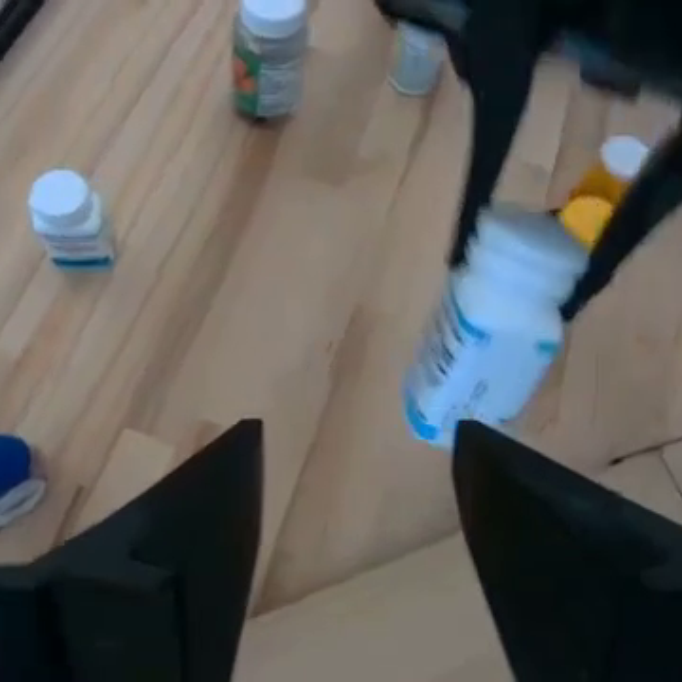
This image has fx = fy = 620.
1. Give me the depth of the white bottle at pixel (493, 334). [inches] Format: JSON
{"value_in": 8.3}
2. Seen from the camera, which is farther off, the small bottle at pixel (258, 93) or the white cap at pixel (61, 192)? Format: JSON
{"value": "small bottle"}
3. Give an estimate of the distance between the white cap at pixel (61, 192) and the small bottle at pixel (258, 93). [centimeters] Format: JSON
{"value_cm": 20.1}
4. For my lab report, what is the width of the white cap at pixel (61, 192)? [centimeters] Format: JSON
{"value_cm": 4.3}
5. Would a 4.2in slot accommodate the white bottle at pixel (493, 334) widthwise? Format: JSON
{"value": true}
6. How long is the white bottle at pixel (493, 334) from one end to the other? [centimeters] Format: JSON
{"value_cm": 9.5}
